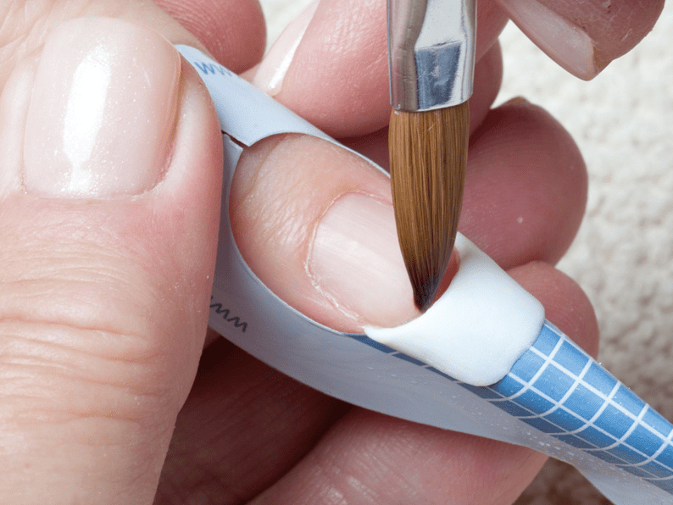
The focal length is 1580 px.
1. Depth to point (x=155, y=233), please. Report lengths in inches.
Around 4.9 inches.
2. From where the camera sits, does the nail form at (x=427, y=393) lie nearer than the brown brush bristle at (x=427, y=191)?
No.
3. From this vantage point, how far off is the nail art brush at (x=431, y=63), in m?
Around 0.118 metres.
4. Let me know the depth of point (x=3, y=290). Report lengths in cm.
Around 12.3 centimetres.
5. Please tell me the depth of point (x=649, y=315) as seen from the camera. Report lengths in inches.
Around 7.1 inches.
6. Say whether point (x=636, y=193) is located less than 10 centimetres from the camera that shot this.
No.
